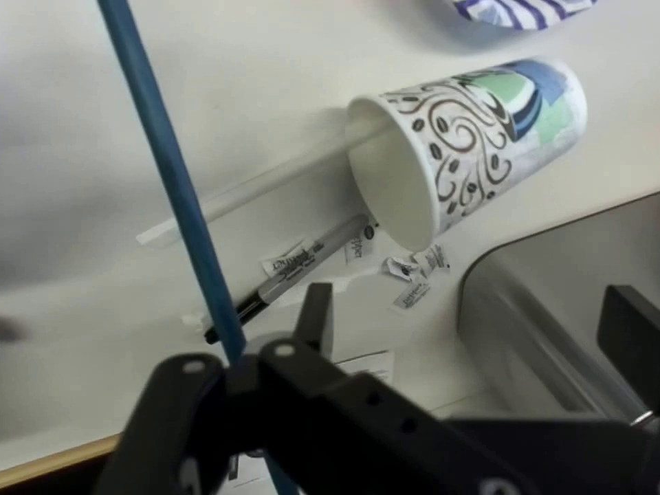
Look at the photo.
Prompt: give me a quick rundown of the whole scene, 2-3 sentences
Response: A patterned paper cup lies on its side on a pale surface, with a long whitish strip reaching into its mouth. A marker and some small printed paper scraps are nearby, and a shiny metal object is at the right. Black gripper parts and a long blue bar are in the foreground.

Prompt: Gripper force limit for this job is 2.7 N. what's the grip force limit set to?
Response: The gripper force limit is 2.7 N.

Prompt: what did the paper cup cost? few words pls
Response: can't tell from the photo

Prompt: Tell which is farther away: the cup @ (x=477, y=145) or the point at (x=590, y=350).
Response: the point at (x=590, y=350)

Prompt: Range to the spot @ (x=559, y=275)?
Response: 367 millimeters

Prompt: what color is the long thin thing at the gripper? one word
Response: Blue

